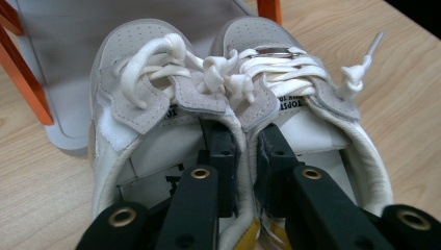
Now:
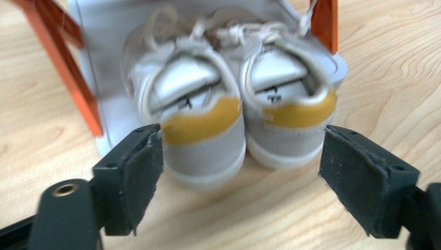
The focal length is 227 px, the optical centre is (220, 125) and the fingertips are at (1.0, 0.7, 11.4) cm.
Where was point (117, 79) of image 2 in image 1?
[67, 68]
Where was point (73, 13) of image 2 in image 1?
[9, 0]
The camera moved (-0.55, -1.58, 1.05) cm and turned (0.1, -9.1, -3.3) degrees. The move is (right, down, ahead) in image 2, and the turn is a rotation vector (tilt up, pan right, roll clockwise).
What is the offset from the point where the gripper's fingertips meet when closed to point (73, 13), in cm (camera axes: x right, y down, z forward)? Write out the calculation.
Same point in image 1: (9, 0)
Lens distortion: small, but the shift is too small to rely on once the turn is undone
Depth by eye ≈ 25.6 cm
Right of the camera ≈ -16.9 cm
Down from the camera ≈ -12.8 cm
From the fingertips = (right, down, depth) - fingertips = (-16.9, -12.8, 25.6) - (1.0, 0.7, 11.4) = (-17.9, -13.5, 14.2) cm
If I closed now, would that point be between the fingertips? no
